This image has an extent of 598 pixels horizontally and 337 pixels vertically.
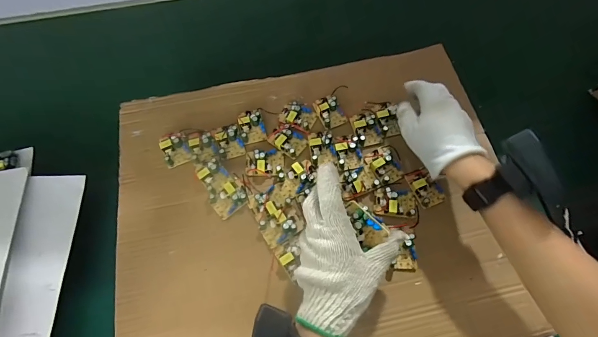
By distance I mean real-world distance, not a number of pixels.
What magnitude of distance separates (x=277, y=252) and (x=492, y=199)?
0.245 meters

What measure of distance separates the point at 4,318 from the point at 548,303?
61.6 centimetres

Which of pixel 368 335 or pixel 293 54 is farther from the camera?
pixel 293 54

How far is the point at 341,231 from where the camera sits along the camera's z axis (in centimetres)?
32.0

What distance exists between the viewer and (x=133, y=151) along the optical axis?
18.57 inches

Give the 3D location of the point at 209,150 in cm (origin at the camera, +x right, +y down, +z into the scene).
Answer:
(-12.6, -2.6, 47.0)

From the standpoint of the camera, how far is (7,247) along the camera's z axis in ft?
1.461

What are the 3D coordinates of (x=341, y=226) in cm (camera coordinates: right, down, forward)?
(4.1, 5.6, 32.1)

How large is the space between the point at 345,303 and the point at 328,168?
12.7 cm

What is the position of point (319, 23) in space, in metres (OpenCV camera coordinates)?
(0.053, -0.376, 0.868)

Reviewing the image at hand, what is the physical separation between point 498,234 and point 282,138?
279 mm

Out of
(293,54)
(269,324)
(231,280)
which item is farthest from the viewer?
(293,54)

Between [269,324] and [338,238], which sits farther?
[338,238]

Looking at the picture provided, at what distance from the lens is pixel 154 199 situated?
429 millimetres

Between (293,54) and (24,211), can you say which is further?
(293,54)

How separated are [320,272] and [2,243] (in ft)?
1.420

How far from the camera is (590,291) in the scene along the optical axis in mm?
283

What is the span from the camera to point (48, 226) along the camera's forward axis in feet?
1.578

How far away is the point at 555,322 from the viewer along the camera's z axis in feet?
1.005

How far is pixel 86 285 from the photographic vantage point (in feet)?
1.671

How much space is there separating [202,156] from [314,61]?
0.566 m

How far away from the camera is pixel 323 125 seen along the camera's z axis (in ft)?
1.584

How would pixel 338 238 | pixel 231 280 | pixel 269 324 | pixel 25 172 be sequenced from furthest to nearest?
1. pixel 25 172
2. pixel 231 280
3. pixel 338 238
4. pixel 269 324
